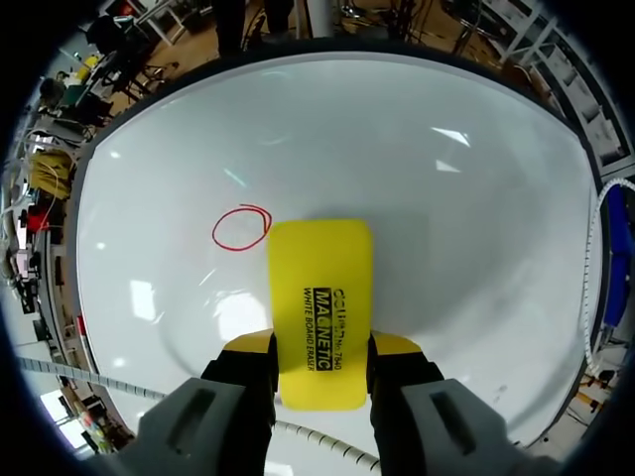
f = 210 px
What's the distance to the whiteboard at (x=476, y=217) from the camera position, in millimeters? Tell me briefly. About 115mm from the camera.
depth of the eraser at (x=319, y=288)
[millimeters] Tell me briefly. I'd say 88mm.
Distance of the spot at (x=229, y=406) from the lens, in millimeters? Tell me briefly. Somewhere near 42mm.
